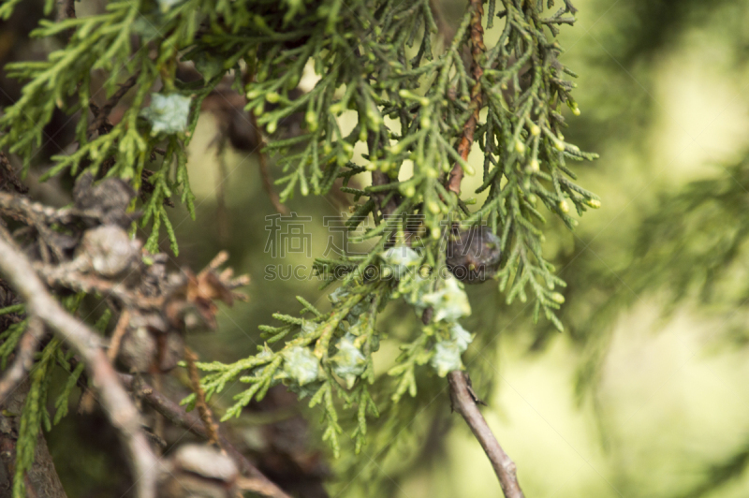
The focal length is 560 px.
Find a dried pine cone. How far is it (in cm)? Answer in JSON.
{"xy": [473, 254], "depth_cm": 13.9}
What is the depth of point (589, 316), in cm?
20.5
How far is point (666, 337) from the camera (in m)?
0.207
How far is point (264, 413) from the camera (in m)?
0.190
